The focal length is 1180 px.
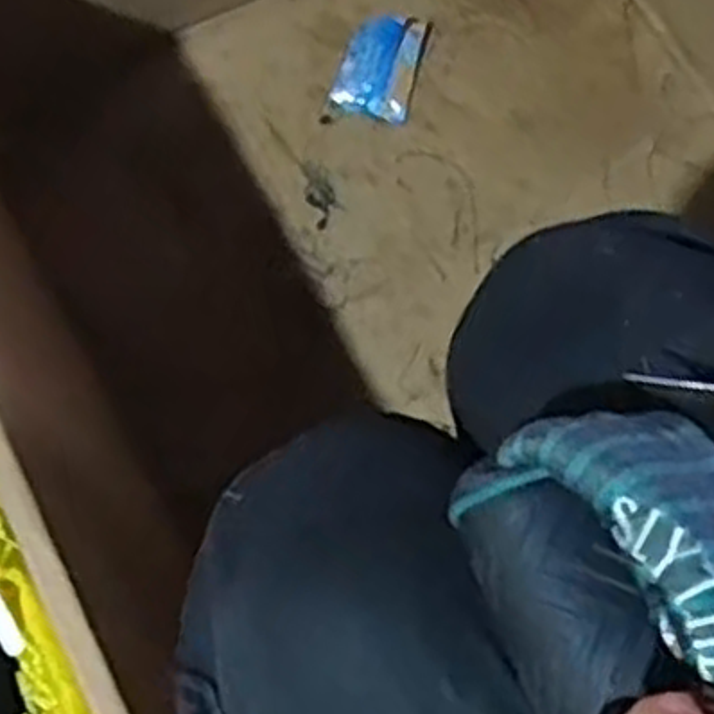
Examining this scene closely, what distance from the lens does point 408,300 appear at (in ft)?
2.527

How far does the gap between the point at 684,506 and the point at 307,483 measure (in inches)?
4.13

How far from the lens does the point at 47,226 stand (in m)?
0.769

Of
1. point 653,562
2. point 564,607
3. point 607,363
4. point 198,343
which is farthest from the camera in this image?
point 198,343

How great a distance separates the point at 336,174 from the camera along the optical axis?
801 millimetres

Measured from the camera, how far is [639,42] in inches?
32.67

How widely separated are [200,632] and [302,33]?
0.578 metres

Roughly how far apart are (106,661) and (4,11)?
1.602ft

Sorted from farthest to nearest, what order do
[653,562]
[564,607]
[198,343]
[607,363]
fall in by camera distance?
[198,343] → [607,363] → [564,607] → [653,562]

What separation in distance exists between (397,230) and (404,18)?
0.511ft

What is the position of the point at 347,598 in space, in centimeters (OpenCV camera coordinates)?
(-0.2, 6.1, 30.2)

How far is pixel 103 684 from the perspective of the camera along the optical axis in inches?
16.50

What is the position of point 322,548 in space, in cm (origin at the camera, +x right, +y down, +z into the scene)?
(-0.9, 4.9, 30.7)

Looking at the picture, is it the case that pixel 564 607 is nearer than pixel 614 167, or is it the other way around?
pixel 564 607

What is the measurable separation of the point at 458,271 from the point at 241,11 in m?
0.241

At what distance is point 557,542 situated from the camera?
0.884 feet

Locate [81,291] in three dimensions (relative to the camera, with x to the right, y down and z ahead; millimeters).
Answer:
(-174, -42, 761)

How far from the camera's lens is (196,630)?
1.117 feet

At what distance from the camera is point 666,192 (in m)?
0.798

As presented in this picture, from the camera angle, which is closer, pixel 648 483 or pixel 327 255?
pixel 648 483

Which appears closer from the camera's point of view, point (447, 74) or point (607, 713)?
point (607, 713)

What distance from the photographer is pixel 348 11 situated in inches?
32.93

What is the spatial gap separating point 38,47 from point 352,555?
578 millimetres
